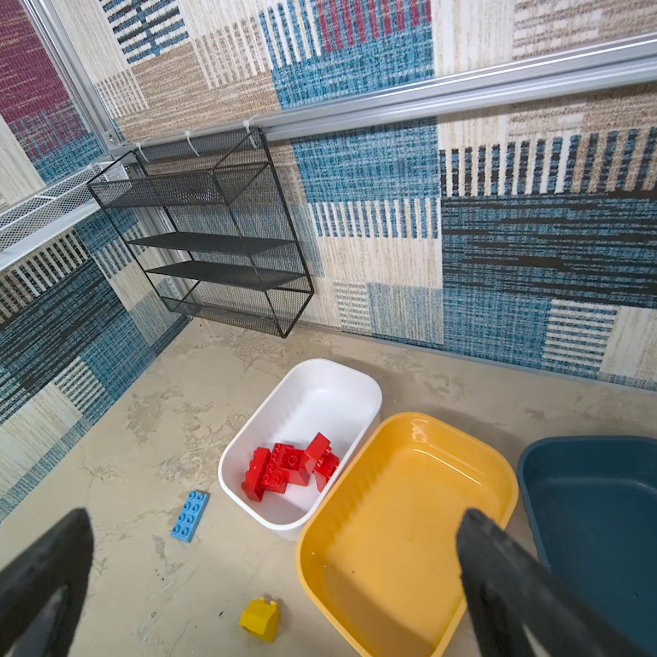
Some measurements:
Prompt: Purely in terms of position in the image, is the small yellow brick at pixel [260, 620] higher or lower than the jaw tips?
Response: Lower.

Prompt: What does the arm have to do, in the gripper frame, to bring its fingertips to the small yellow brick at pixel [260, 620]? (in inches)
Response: Left: 0.5in, down: 14.4in and forward: 6.4in.

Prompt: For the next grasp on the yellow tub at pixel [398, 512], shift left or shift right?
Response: Right.

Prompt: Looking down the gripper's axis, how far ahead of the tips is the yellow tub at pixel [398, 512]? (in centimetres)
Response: 25.1cm.

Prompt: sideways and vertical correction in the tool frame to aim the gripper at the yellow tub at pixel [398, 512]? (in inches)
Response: Right: 6.2in and down: 12.6in.

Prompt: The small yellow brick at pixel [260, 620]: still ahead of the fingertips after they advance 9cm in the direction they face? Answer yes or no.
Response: Yes.

